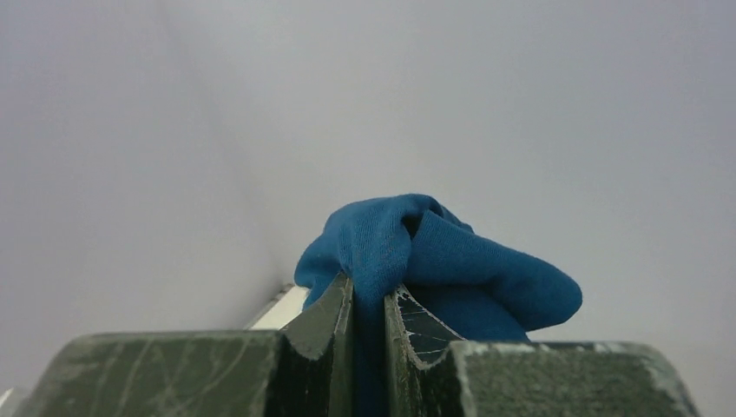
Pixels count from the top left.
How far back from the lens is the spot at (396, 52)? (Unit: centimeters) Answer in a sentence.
The z-distance from the camera to the spot at (396, 52) is 43.0 centimeters.
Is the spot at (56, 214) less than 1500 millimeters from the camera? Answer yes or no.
yes
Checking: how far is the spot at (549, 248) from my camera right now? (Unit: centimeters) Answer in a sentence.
The spot at (549, 248) is at a depth of 46.0 centimeters.
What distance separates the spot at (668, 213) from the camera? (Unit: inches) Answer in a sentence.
From the viewpoint of this photo, the spot at (668, 213) is 14.0 inches away.
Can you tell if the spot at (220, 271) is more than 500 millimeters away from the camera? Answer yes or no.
yes
